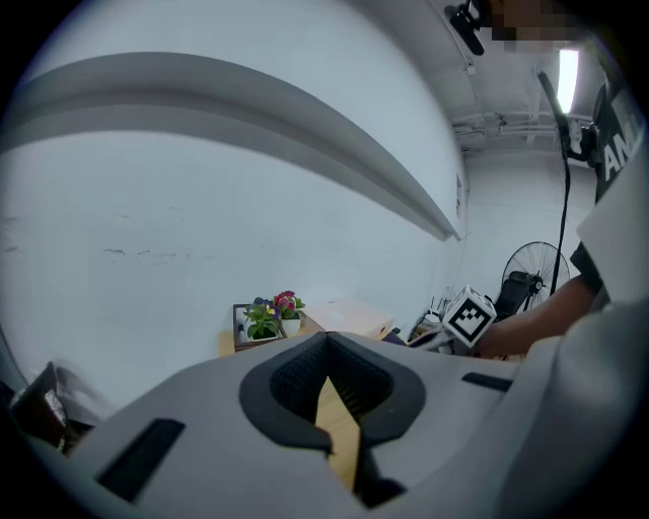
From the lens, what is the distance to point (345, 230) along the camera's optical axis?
26.75 inches

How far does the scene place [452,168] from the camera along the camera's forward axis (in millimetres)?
1276

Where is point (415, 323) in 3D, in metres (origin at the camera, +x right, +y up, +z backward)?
(1.051, -0.756, -1.564)

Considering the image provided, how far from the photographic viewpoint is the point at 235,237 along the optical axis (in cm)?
42.3

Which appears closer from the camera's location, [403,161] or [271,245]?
[271,245]

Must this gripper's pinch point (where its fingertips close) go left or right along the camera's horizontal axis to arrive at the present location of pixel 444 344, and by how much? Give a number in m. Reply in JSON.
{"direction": "right", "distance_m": 0.190}

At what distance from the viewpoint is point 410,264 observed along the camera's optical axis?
1.16m

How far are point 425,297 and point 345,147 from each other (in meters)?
1.78

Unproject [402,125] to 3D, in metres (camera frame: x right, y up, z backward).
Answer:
(0.386, 0.677, -0.574)

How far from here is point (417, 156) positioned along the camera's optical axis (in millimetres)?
694

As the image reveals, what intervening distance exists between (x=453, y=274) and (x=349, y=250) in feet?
7.67

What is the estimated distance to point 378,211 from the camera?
2.637 ft

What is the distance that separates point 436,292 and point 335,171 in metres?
2.16

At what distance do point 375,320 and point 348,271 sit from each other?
0.881ft

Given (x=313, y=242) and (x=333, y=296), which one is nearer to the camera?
(x=313, y=242)

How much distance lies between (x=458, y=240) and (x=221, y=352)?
2995 millimetres

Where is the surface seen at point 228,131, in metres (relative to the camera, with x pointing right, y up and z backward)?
(-0.294, 0.392, -0.338)

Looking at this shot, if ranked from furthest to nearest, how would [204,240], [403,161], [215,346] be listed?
1. [403,161]
2. [215,346]
3. [204,240]

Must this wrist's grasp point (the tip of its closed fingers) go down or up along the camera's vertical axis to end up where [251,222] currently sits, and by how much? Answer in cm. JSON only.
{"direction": "up", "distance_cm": 16.9}

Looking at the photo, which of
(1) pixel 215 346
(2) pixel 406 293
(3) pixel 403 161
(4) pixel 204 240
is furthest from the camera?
(2) pixel 406 293

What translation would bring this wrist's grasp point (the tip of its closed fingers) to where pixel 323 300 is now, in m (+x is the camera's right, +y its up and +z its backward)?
(-0.014, -0.130, -0.557)

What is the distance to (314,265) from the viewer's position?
2.000 ft

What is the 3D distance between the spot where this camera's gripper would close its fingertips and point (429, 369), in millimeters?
69

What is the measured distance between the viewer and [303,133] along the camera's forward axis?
47.7 centimetres

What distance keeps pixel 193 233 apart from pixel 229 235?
0.348ft

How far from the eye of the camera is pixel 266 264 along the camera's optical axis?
1.617ft

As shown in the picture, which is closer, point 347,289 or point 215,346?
point 215,346
